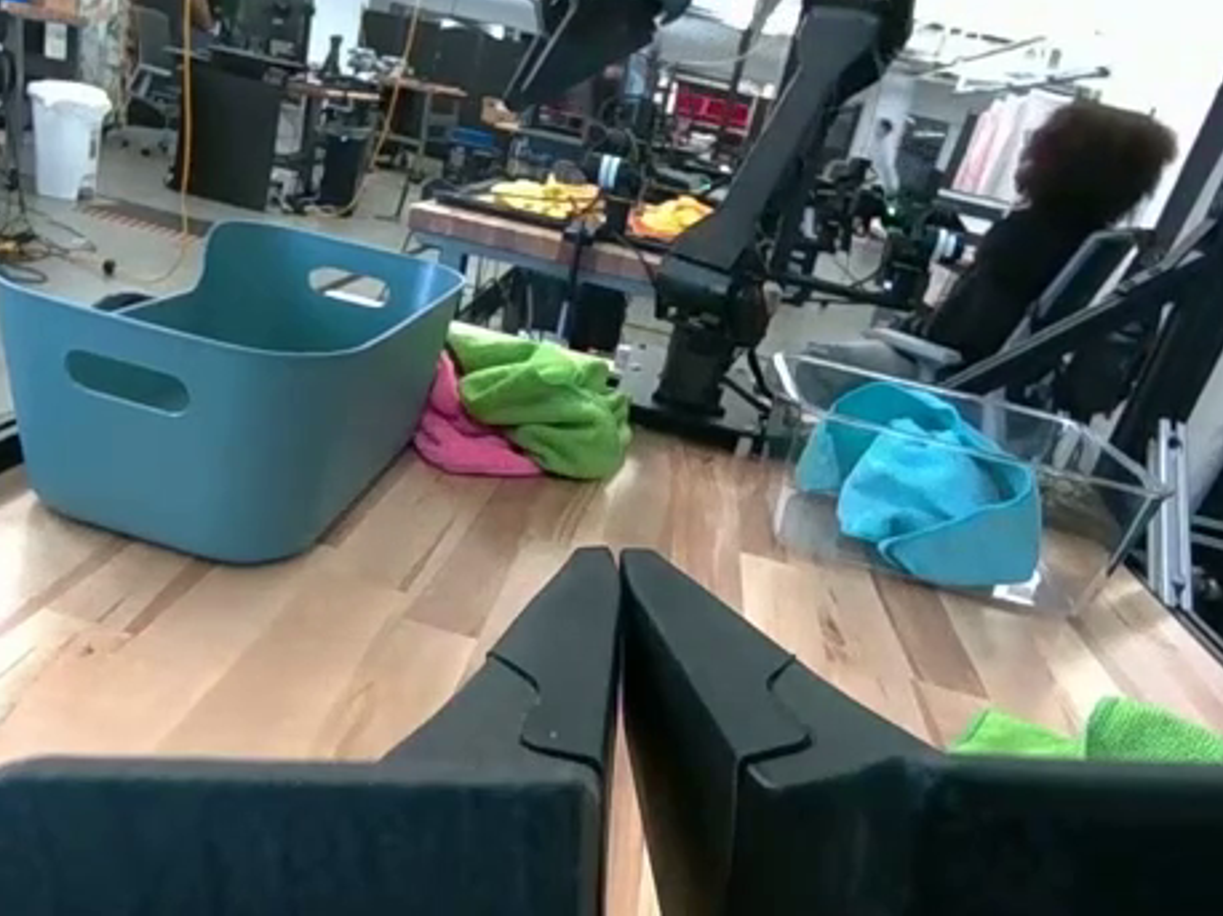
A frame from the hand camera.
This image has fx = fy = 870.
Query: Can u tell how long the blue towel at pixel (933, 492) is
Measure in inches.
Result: close to 6.4 in
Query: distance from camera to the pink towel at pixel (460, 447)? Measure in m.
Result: Maybe 0.593 m.
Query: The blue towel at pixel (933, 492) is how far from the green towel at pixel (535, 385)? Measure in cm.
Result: It comes to 27.2 cm.
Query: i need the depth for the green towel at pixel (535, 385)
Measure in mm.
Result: Around 603 mm.
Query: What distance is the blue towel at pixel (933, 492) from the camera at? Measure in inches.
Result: Maybe 22.0 in.
